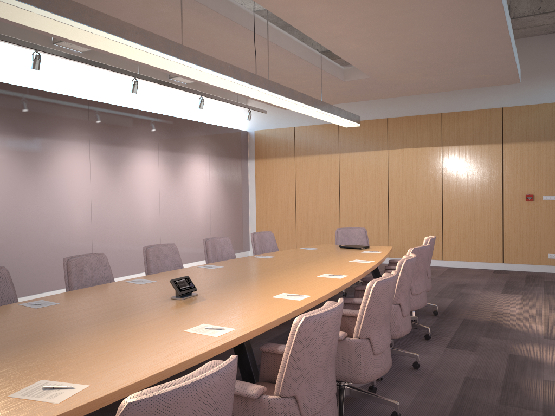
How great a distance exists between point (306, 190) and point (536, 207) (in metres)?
4.64

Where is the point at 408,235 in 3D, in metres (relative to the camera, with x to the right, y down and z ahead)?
(2.68, 0.57, 9.86)

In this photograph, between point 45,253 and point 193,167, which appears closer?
point 45,253

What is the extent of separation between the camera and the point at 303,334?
2.08 m

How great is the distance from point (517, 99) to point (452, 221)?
2.53 m

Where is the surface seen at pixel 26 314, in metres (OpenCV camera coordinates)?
(-1.58, 0.67, 3.02)

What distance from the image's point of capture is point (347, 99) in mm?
8217

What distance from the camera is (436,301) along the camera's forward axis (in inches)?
257

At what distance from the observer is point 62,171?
7.19 m

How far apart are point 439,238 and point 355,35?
18.9 ft

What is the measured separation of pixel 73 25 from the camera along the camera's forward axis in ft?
8.45

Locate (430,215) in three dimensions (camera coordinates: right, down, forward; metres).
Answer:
(3.07, 0.16, 9.63)

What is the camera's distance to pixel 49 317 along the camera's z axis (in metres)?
2.94

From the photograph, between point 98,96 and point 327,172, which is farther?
point 327,172

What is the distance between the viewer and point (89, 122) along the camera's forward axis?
25.0ft

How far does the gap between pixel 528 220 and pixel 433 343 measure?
17.1 feet

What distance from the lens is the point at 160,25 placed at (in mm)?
4538

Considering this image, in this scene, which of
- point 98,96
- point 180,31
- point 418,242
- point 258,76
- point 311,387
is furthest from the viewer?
point 418,242

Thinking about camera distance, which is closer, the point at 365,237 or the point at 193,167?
the point at 365,237

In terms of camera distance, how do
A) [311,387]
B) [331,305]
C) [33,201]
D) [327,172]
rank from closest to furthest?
[311,387]
[331,305]
[33,201]
[327,172]

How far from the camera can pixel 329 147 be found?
10641 millimetres

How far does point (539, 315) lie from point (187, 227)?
6.41 metres

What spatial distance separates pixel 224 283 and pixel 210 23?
2414 mm
